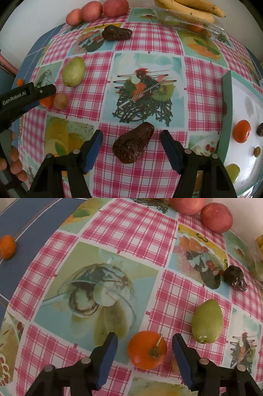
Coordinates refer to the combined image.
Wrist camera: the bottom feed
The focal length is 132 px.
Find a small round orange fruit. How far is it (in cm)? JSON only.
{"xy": [147, 350], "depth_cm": 9.9}
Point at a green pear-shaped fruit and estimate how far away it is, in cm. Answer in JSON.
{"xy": [206, 321], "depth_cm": 12.4}
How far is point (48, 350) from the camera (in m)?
0.103
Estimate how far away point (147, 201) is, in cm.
21.4
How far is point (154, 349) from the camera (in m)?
0.099
